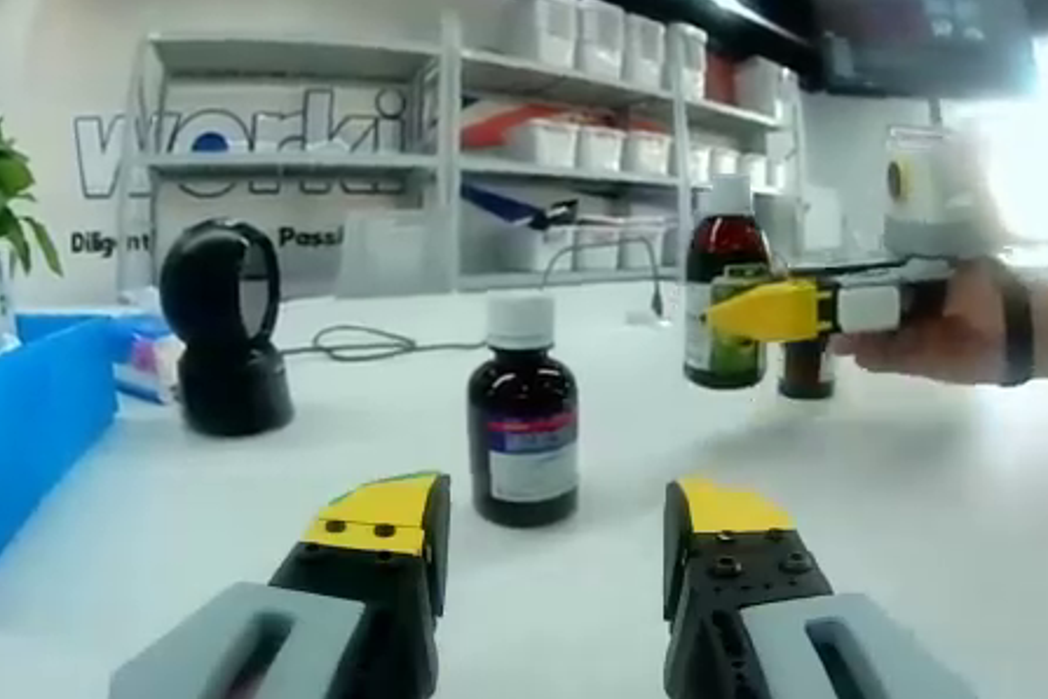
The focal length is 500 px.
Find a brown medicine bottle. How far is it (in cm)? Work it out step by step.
Pixel: (524, 418)
Endpoints: (467, 410), (577, 410)
Size in pixels = 577 - 467 = 110 px
Actual size ≈ 4.5 cm
Distance = focal length * actual size / size in pixels = 500 * 4.5 / 110 = 20.5 cm
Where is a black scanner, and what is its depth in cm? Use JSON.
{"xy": [221, 329], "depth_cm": 25.7}
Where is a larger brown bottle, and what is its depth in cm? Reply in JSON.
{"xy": [725, 259], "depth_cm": 24.5}
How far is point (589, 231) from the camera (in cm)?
163.5
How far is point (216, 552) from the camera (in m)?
0.15
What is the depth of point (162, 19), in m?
1.28
